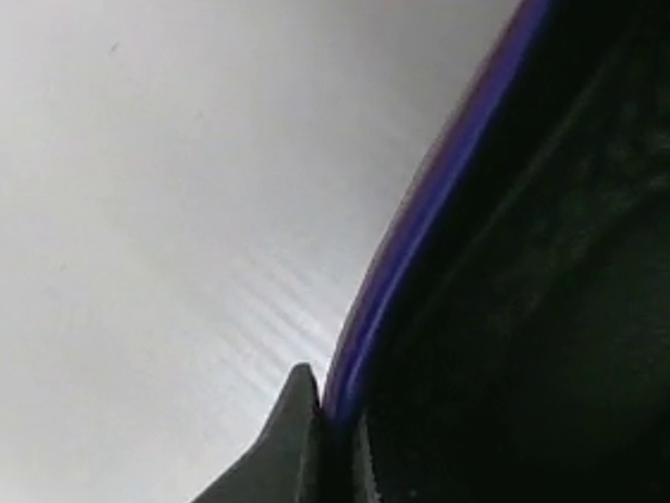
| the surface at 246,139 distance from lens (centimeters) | 21.8 |
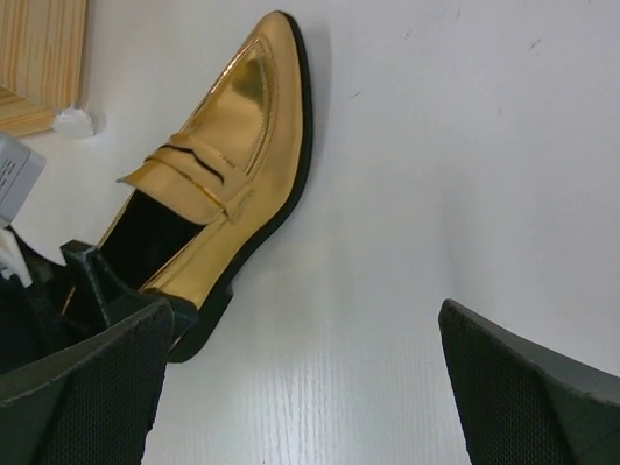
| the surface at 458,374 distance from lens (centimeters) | 12.8 |
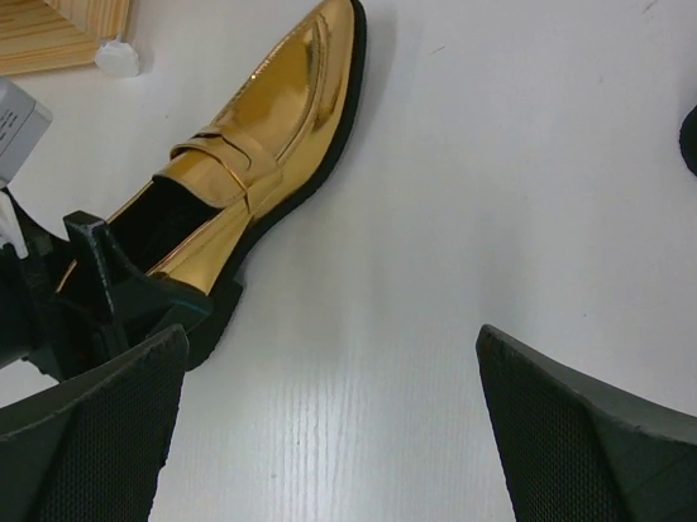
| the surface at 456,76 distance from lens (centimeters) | 35.1 |
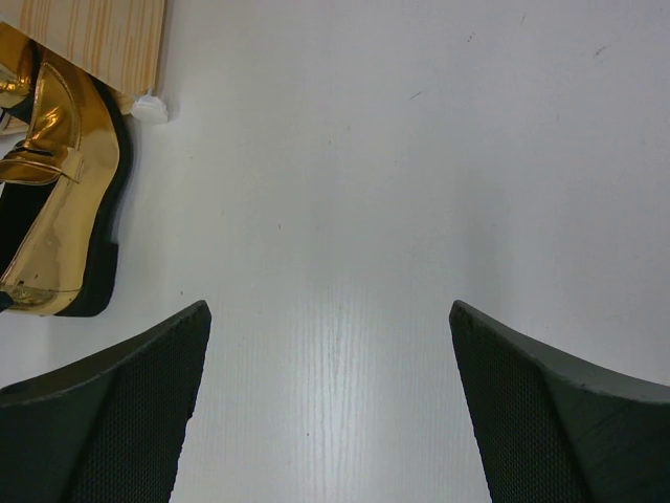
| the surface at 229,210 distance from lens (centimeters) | 39.1 |
